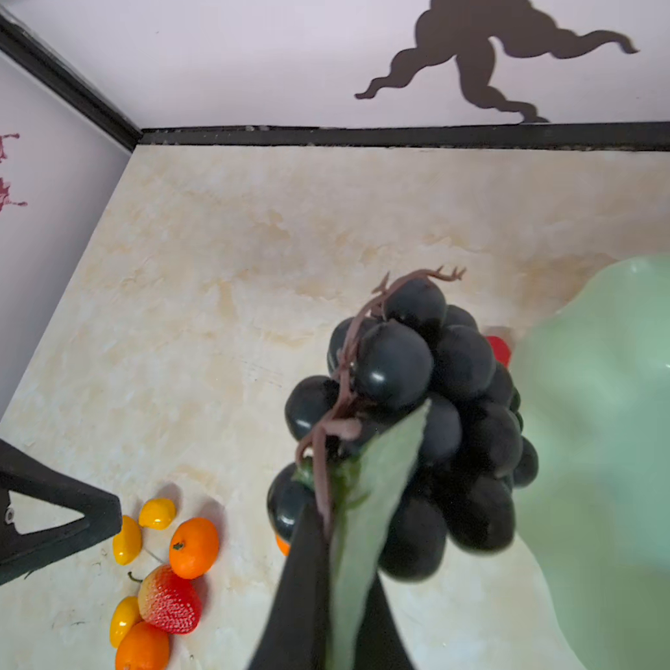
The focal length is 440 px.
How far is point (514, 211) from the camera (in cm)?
37.7
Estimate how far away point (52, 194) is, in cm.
68.6
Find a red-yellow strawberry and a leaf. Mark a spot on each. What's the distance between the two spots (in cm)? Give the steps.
Red-yellow strawberry: at (170, 608), depth ≈ 35.8 cm
Leaf: at (369, 478), depth ≈ 8.4 cm
Difference in the image plane ≈ 26.1 cm
Depth difference = 35.8 - 8.4 = 27.4 cm
Straight-line distance = √(difference in the image plane² + depth difference²) = √(26.1² + 27.4²) = 37.8 cm
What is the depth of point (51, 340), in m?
0.621
